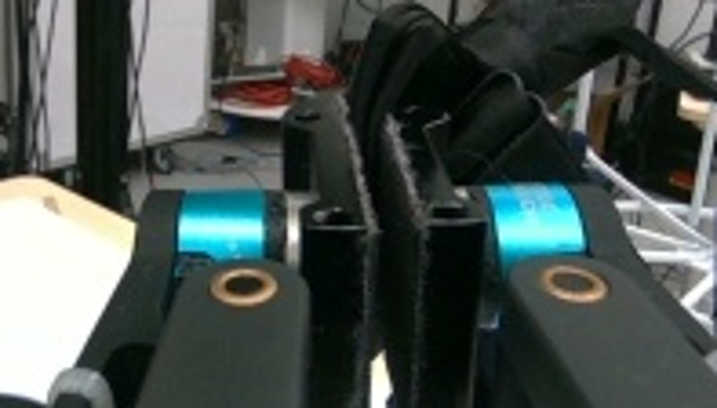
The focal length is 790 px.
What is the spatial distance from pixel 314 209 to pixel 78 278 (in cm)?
56.7

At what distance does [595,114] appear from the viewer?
2.77m

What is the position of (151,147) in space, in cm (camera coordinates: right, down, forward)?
(-72.5, -19.6, 269.3)

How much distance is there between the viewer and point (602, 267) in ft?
0.25

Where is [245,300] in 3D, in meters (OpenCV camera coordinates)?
(-0.010, 0.008, 0.070)

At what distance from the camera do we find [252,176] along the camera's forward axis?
269.8cm

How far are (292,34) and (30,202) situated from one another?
259.0 centimetres

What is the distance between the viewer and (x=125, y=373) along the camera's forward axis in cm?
7.4

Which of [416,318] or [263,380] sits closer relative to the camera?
[263,380]

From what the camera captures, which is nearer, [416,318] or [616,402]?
[616,402]

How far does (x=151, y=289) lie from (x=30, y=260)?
600mm

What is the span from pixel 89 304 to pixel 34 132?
919mm

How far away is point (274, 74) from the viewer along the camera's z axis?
10.353 feet

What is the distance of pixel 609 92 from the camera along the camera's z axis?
277.9 centimetres

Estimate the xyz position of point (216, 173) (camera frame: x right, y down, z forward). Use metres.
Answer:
(-0.489, -0.107, 2.675)

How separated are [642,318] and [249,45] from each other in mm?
3311

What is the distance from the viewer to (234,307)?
0.224ft

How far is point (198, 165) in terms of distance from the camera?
2.71 m

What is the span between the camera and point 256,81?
3122 mm
